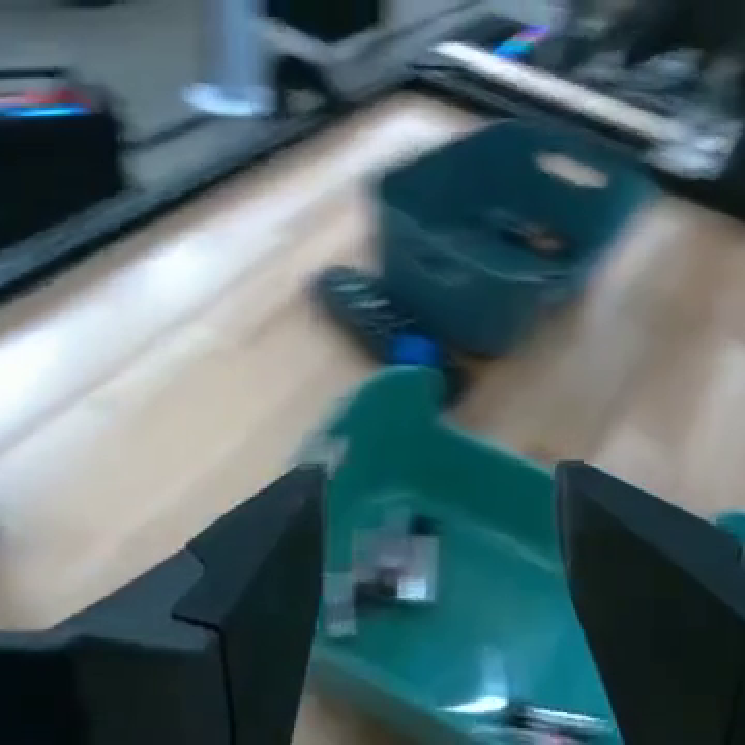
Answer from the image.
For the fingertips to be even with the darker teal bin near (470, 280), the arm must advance 304 mm.
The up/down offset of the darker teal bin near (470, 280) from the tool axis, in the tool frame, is 27 mm down.
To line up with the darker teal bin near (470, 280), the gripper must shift right.
